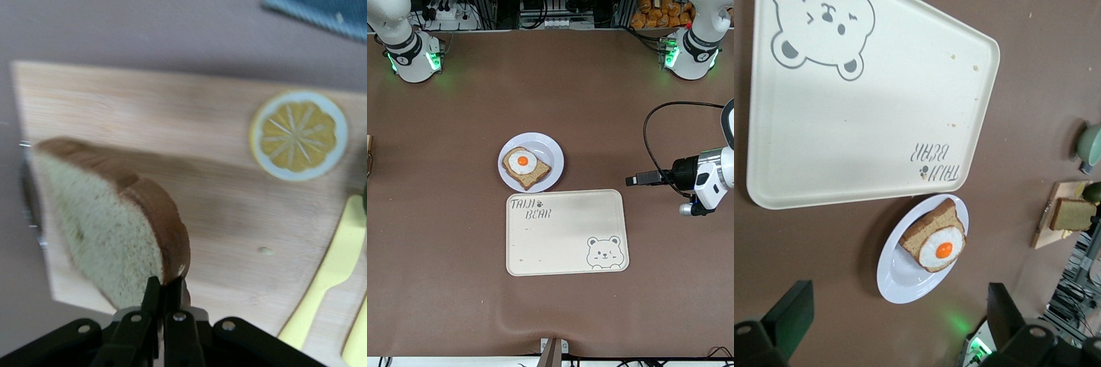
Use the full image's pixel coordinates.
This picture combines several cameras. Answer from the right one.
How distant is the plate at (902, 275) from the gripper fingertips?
38.1 centimetres.

